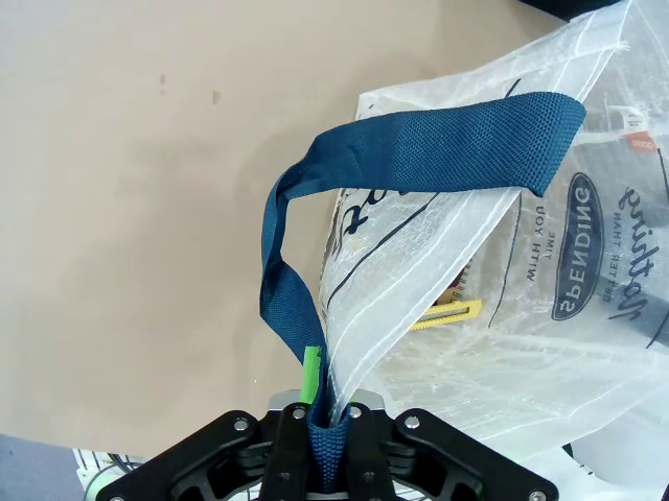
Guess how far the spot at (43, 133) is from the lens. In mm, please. approximately 284 mm
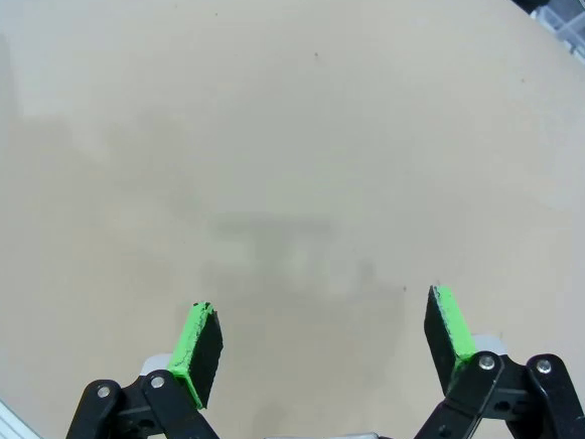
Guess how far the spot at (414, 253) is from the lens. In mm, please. approximately 266 mm
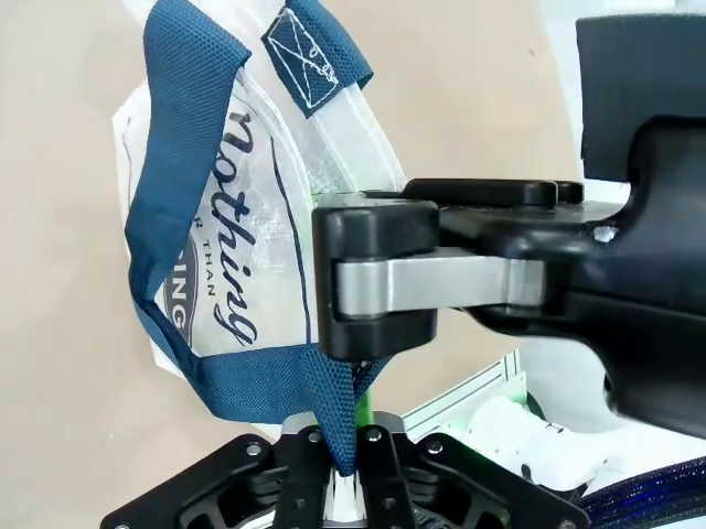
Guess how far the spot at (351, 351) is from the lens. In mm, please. approximately 66 mm
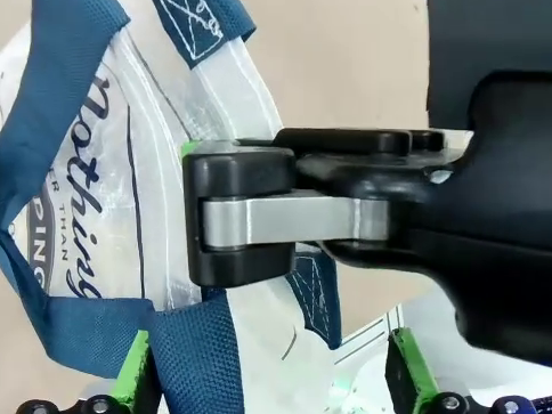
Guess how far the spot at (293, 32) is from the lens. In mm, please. approximately 510 mm
